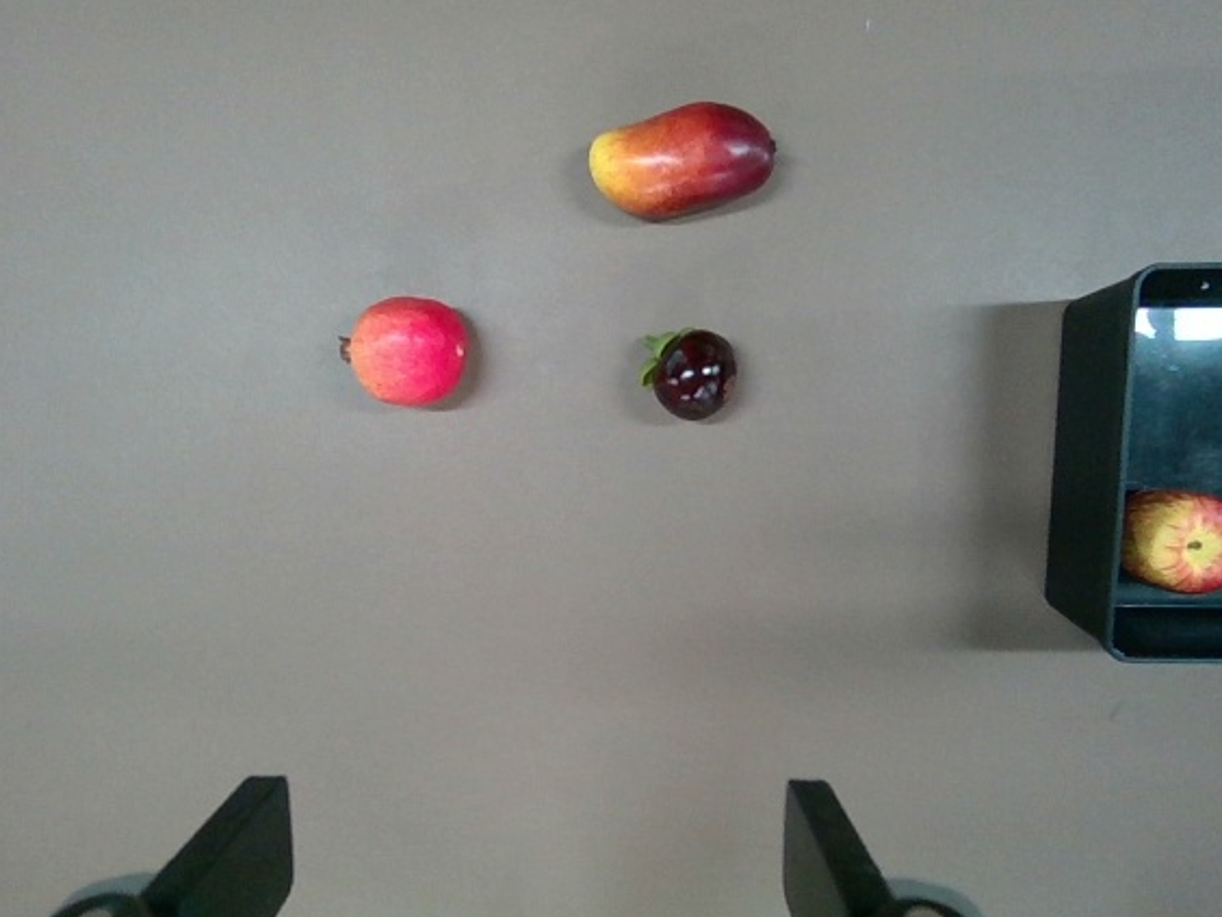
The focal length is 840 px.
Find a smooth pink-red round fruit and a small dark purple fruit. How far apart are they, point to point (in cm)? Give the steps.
Smooth pink-red round fruit: pixel (406, 345), depth ≈ 55.5 cm
Small dark purple fruit: pixel (692, 371), depth ≈ 56.1 cm
Difference in the image plane ≈ 19.0 cm
Depth difference = 56.1 - 55.5 = 0.6 cm
Distance = √(difference in the image plane² + depth difference²) = √(19.0² + 0.6²) = 19.0 cm
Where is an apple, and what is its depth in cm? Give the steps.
Position in the image: (1186, 545)
Edge pixels: (1186, 491), (1186, 592)
Size in the image = 592 - 491 = 101 px
True size ≈ 6.7 cm
Distance = focal length · true size / size in the image = 840 · 6.7 / 101 = 55.7 cm
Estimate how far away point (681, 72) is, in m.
0.582
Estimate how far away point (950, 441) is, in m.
0.605
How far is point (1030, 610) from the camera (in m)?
0.618
